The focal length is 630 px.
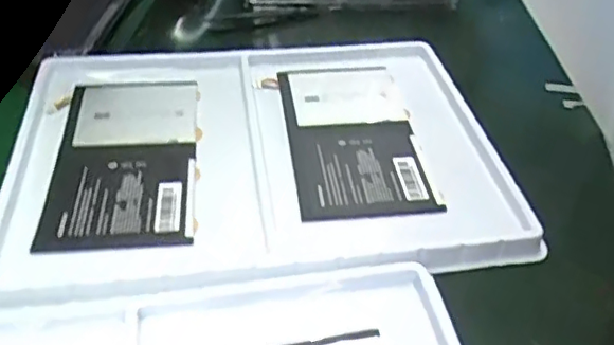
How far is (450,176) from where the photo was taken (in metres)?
0.46

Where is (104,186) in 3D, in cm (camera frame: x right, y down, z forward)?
(-12.8, 0.9, 39.8)

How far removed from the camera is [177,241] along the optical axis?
0.37 metres

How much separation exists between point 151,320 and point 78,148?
16.0 cm

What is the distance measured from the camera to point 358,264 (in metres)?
0.34

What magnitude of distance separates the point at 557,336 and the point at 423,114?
20.5 cm

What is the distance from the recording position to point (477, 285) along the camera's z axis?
0.36 m

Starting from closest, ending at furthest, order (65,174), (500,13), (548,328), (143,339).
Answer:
(143,339) < (548,328) < (65,174) < (500,13)

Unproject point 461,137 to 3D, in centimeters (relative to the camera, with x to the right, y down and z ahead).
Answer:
(11.0, -2.5, 45.2)

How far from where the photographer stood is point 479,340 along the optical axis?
13.16 inches

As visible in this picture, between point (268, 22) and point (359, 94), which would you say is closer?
point (359, 94)

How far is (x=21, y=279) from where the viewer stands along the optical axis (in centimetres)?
33.8

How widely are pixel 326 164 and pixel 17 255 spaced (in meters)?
0.19

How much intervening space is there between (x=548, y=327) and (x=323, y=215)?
0.466 ft

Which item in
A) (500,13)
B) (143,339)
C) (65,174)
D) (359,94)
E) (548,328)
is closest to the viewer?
(143,339)

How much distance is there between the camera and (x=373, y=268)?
1.116ft

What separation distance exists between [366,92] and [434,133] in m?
0.06

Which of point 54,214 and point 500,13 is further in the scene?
point 500,13

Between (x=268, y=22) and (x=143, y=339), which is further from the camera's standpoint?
(x=268, y=22)

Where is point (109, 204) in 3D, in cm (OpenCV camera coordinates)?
(-12.1, 2.0, 38.5)

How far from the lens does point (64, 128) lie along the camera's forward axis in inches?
17.38

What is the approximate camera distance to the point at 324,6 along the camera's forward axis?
1.976 feet

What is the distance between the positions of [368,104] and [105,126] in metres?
0.19
